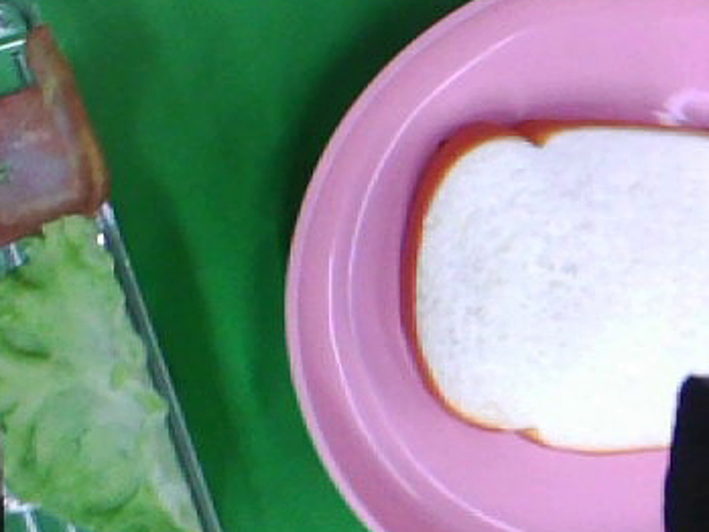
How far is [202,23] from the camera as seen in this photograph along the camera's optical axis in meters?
0.302

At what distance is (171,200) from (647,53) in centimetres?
15.3

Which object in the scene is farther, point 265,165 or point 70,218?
point 265,165

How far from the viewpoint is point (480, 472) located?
0.329 meters

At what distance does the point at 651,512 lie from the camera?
1.103 ft

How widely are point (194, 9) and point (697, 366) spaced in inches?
7.39

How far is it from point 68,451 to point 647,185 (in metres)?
0.193

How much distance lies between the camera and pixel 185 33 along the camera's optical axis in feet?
0.992

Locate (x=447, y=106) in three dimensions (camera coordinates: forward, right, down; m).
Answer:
(0.305, 0.029, -0.049)

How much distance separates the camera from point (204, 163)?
1.016ft

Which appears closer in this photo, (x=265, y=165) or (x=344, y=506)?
(x=265, y=165)

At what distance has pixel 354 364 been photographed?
1.031 ft

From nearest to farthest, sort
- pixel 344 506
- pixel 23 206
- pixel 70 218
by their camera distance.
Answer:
pixel 70 218 → pixel 23 206 → pixel 344 506

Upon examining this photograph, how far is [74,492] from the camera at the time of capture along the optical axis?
0.316m

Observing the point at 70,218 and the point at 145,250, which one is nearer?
the point at 70,218

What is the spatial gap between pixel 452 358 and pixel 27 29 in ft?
0.529

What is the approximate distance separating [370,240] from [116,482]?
0.108 metres

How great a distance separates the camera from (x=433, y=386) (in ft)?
1.016

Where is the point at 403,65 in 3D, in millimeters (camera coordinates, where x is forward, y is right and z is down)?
(279, 14, -56)

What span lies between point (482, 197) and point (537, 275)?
0.028 m

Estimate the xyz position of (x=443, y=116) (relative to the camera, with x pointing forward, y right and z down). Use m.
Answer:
(0.306, 0.027, -0.046)

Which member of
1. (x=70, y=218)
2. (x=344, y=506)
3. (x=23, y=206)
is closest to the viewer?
(x=70, y=218)

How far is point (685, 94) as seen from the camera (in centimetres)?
31.0
